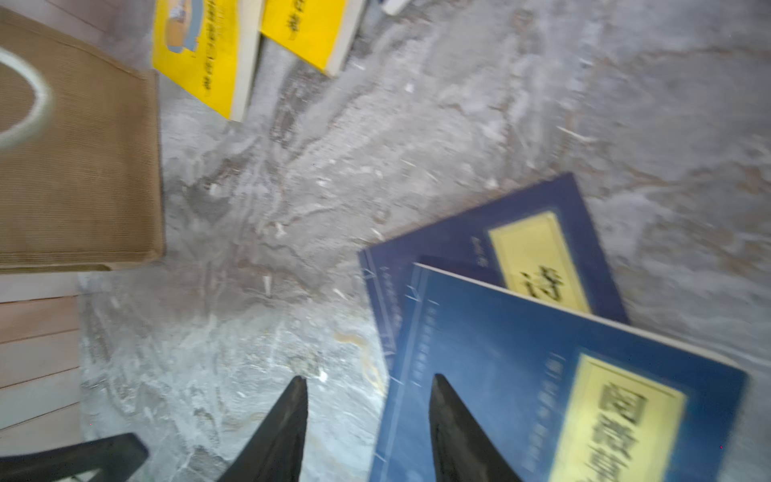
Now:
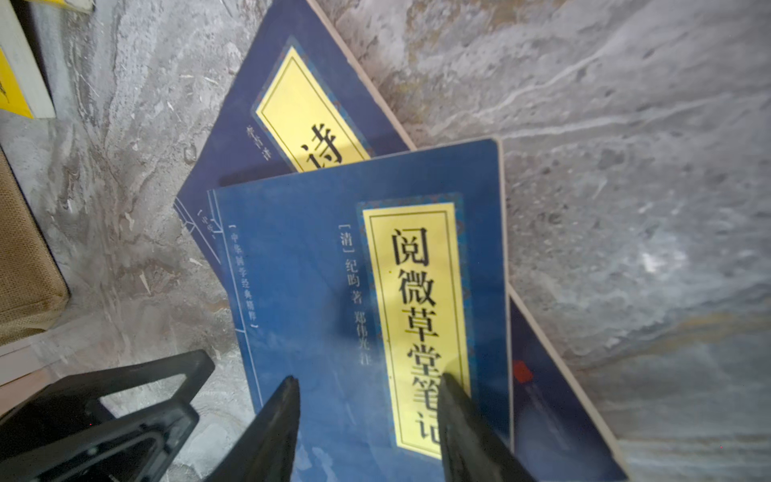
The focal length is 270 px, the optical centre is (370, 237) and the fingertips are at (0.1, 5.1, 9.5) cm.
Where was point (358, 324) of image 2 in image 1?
[535, 434]
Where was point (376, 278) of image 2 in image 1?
[572, 408]
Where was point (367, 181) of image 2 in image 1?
[599, 337]
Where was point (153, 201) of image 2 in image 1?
[317, 229]
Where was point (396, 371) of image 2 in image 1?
out of view
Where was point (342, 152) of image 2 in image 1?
[563, 295]
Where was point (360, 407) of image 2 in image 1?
out of view
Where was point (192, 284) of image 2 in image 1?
[326, 309]
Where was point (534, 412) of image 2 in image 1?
out of view
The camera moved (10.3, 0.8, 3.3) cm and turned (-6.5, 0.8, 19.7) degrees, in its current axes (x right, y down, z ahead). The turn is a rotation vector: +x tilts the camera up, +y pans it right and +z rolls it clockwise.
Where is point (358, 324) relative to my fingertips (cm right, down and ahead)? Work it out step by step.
In image 1: (535, 434)
Lens distortion: small
With the camera's turn undone = (535, 434) rotated by (6.5, -0.8, -19.7) degrees = (568, 330)
Parallax in x = 568 - 358 = 210 px
Pixels from centre = 568 - 370 = 198 px
Depth = (focal length × move right - pixels from centre × move ahead) / parallax = (270 × 10.3 - 198 × 3.3) / 210 = (2781 - 653.4) / 210 = 2127.6 / 210 = 10.1 cm
Right of the camera ≈ -0.5 cm
Down from the camera ≈ 3.0 cm
From the fingertips = (right, down, depth) - fingertips = (-0.5, 3.0, 10.1) - (0.1, 5.1, 9.5) = (-0.6, -2.1, 0.6) cm
Between the fingers? maybe
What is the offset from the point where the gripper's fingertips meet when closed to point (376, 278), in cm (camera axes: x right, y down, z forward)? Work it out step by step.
In image 1: (572, 408)
Lens distortion: small
With the camera's turn undone = (572, 408) rotated by (6.5, -0.8, -19.7) degrees = (595, 296)
Parallax in x = 595 - 376 = 219 px
Pixels from centre = 595 - 370 = 225 px
Depth = (focal length × move right - pixels from centre × move ahead) / parallax = (270 × 10.3 - 225 × 3.3) / 219 = (2781 - 742.5) / 219 = 2038.5 / 219 = 9.3 cm
Right of the camera = (x - centre x) × depth / focal length = (376 - 370) × 9.3 / 270 = 0.2 cm
Down from the camera = (y - centre y) × depth / focal length = (278 - 237) × 9.3 / 270 = 1.4 cm
From the fingertips = (right, down, depth) - fingertips = (0.2, 1.4, 9.3) - (0.1, 5.1, 9.5) = (0.1, -3.7, -0.2) cm
Between the fingers? no
